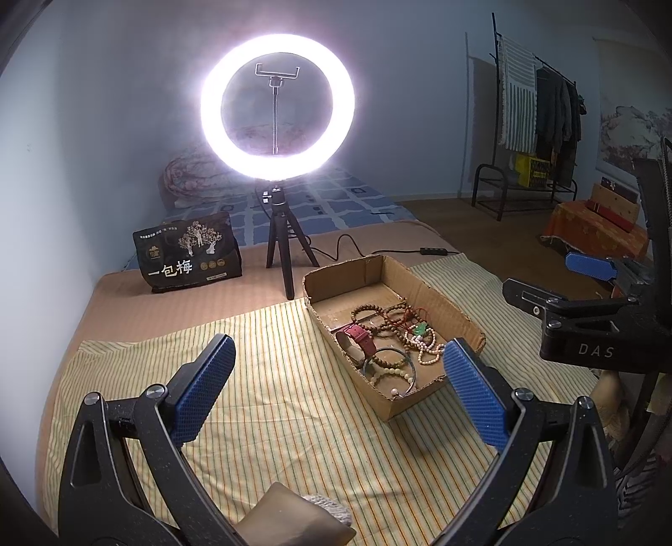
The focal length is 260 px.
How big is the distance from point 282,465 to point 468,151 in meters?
2.410

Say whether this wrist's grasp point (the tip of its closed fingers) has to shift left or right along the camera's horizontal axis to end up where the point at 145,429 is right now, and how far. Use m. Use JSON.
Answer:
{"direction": "left", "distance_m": 0.054}

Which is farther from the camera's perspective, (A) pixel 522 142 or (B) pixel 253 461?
(A) pixel 522 142

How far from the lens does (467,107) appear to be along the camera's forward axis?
5.529 ft

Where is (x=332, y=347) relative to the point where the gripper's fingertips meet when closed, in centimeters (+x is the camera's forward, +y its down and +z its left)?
(22.9, 8.4, 0.6)

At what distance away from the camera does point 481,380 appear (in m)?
0.075

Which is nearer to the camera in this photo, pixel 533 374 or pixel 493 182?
pixel 533 374

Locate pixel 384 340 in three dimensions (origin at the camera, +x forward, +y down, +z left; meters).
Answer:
(0.374, 0.113, -0.073)

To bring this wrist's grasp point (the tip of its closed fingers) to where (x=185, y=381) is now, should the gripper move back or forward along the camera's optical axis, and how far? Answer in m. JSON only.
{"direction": "back", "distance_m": 0.055}

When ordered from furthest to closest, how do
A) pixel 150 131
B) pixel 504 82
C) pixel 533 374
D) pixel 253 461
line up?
1. pixel 504 82
2. pixel 150 131
3. pixel 533 374
4. pixel 253 461

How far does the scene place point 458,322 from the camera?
34.0cm

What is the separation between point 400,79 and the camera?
1.473 metres

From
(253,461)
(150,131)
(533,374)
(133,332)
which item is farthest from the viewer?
(150,131)

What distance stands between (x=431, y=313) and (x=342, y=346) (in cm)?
15.2

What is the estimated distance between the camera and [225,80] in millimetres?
310

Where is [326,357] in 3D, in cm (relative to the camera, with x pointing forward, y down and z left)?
(35.5, 13.2, 1.4)

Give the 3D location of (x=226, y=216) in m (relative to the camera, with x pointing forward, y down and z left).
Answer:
(0.486, -0.100, 0.223)

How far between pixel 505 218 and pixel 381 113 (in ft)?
4.048

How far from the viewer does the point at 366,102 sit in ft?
4.973

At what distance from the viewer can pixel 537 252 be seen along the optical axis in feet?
4.131

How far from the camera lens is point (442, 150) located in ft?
6.052

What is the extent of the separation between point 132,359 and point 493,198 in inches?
105.62

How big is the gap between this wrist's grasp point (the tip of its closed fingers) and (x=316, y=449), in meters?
0.204

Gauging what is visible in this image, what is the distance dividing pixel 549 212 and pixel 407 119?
1.716m

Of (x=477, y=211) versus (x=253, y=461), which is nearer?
(x=253, y=461)

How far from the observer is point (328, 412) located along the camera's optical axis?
0.279 metres

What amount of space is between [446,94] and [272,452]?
89.93 inches
